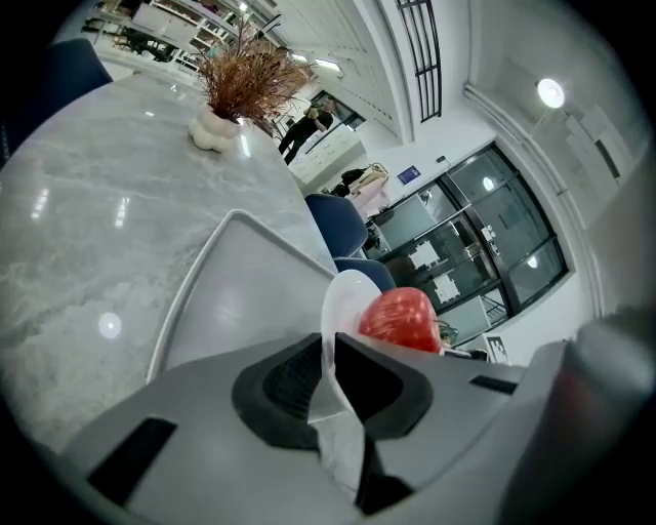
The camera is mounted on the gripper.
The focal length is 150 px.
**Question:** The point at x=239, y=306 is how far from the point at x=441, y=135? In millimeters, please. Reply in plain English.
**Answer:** The distance from the point at x=441, y=135 to the point at x=239, y=306 is 4590 millimeters.

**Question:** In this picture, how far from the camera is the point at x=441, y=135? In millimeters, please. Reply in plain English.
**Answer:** The point at x=441, y=135 sits 2474 millimeters from the camera.

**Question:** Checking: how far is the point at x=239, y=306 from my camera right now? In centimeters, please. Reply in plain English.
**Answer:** From the lens, the point at x=239, y=306 is about 16.8 centimeters away.

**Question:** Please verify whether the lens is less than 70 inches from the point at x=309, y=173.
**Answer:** No

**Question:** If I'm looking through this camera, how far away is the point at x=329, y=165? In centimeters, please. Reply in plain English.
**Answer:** The camera sees the point at x=329, y=165 at a depth of 338.4 centimeters.

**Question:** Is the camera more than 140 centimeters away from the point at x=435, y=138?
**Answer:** Yes

